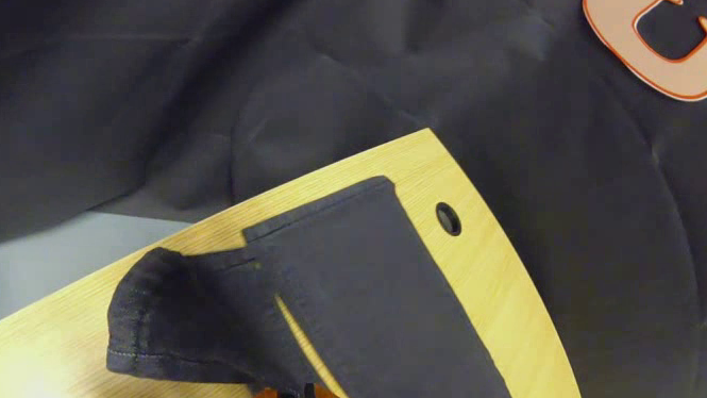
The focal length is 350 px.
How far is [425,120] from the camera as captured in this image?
71.6cm

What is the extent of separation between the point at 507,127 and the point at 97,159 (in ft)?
2.802

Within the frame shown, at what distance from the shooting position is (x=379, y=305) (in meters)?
0.322

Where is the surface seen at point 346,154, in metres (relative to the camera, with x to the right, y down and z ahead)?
(-0.015, -0.115, 0.772)

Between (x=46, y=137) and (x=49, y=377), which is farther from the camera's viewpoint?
(x=46, y=137)

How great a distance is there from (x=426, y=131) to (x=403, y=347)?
47.5 centimetres

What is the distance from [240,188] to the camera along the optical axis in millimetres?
842

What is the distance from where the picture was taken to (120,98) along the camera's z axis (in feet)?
1.634

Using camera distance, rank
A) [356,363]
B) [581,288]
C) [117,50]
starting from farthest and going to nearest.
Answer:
[581,288]
[117,50]
[356,363]

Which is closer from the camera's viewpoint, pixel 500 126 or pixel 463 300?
pixel 463 300

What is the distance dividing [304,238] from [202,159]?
1.940 feet

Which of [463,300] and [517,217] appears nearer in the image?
[463,300]

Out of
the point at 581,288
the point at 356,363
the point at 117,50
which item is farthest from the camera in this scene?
the point at 581,288

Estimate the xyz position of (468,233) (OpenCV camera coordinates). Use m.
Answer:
(0.190, 0.059, 0.534)

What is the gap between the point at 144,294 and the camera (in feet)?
0.643

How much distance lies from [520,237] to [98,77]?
874mm

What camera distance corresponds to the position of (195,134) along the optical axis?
0.725 m

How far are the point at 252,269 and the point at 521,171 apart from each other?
1.853ft

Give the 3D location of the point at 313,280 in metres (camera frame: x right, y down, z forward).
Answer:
(-0.035, 0.083, 0.295)

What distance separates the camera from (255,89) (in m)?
0.696

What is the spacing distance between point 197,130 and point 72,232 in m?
0.481

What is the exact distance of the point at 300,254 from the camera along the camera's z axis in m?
0.301

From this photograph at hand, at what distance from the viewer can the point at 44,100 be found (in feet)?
1.233
